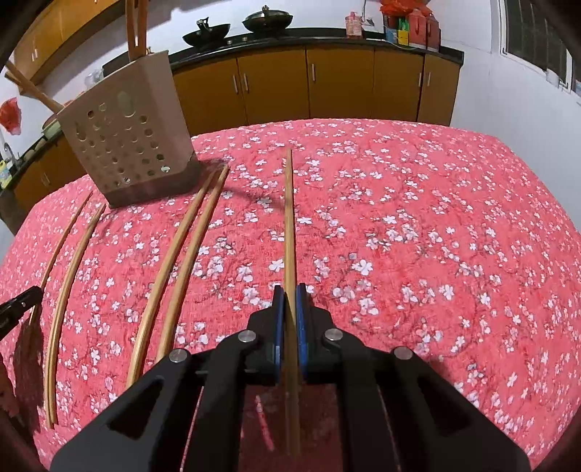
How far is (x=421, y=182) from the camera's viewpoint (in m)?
0.20

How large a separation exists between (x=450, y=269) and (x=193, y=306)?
0.591 feet

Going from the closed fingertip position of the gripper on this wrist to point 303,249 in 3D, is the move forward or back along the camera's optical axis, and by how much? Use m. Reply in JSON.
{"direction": "forward", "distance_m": 0.026}

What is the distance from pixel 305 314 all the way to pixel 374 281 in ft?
0.22

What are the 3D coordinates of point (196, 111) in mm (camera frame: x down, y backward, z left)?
(-742, -1102, 557)

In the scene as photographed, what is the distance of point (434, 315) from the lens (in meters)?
0.11

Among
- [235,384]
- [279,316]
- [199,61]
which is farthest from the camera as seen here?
[199,61]

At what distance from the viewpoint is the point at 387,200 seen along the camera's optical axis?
182mm

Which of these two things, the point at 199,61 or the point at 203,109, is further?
the point at 203,109

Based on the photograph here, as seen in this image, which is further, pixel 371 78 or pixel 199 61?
pixel 371 78

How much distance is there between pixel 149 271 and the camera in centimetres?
15.0

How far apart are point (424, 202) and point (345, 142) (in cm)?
12.8

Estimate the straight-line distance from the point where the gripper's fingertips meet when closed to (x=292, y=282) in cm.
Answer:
1.0

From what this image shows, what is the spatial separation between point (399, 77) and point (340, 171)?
1.43 m

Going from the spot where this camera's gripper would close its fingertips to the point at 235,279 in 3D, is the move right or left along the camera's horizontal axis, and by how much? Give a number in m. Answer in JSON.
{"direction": "left", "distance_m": 0.037}

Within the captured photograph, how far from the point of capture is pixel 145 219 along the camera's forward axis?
19.2 cm

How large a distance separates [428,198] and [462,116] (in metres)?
1.74

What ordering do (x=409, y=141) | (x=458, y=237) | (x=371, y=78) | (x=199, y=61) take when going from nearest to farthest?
1. (x=458, y=237)
2. (x=409, y=141)
3. (x=199, y=61)
4. (x=371, y=78)

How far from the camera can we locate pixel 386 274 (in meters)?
0.14

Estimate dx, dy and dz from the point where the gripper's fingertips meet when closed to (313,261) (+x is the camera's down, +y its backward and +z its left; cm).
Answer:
(-1.9, -1.8, -1.4)

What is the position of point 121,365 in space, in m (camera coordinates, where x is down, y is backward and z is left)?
(0.088, -0.100, 0.115)

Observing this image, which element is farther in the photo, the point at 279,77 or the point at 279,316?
the point at 279,77

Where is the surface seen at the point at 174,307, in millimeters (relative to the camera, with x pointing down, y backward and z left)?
(47, -129, 76)

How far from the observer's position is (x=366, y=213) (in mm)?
173

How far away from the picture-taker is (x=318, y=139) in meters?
0.26

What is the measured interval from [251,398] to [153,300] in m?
0.09

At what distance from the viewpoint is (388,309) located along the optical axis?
0.12 metres
